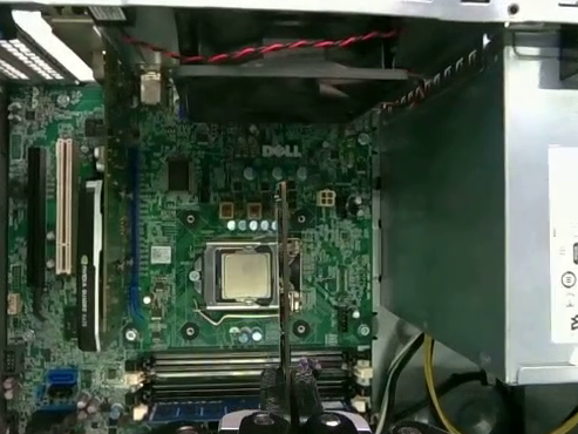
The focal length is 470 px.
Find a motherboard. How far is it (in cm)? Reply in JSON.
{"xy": [144, 258], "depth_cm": 31.1}
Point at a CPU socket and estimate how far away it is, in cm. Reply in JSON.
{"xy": [240, 270], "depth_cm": 31.0}
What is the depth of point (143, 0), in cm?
15.7
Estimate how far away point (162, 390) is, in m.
0.305
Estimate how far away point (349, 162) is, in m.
0.321
